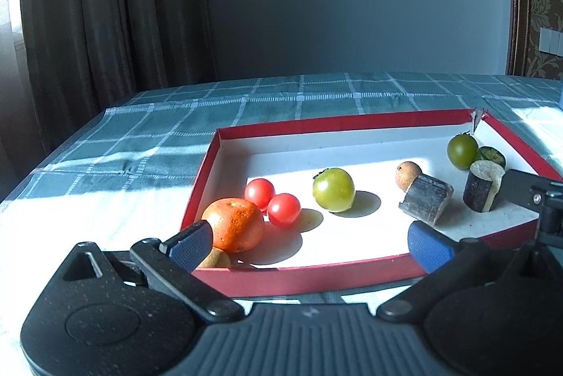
Input: I'd like to know the width of the green tomato @ [333, 188]. Report lengths in inches.
Output: 1.3 in
Input: Given the orange and the green tomato @ [333, 188], return the one farther from the camera.
Output: The green tomato
Input: Depth of the small brown fruit @ [408, 170] from the viewer? Report lengths in inches.
Output: 9.6 in
